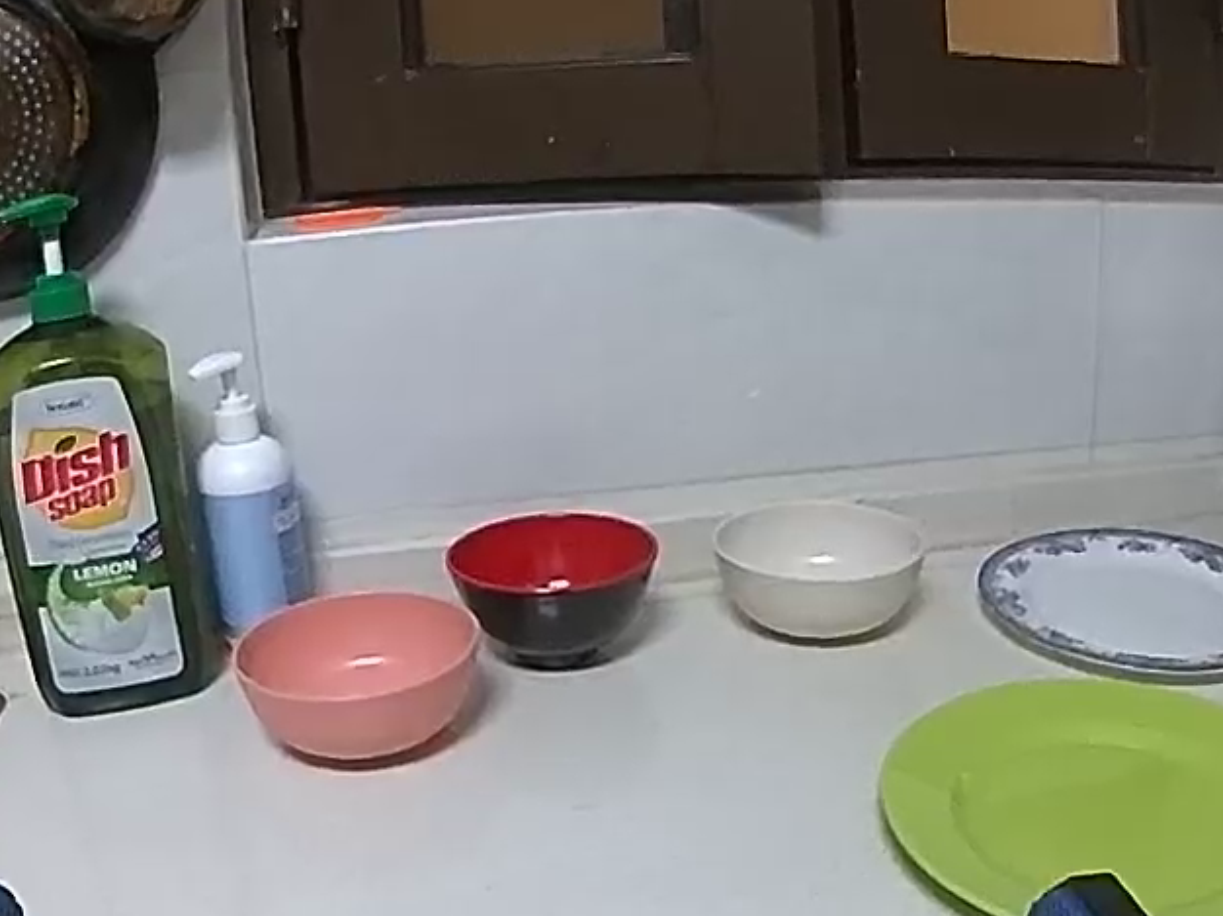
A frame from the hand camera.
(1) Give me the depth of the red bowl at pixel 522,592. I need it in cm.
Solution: 62.9
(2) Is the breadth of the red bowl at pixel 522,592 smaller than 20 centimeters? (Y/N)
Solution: Y.
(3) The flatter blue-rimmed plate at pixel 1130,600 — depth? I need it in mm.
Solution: 698
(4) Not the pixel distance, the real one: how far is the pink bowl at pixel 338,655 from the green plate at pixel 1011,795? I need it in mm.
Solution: 359
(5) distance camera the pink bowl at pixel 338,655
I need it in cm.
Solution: 65.3
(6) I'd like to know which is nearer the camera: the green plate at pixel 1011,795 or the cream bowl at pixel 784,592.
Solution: green plate
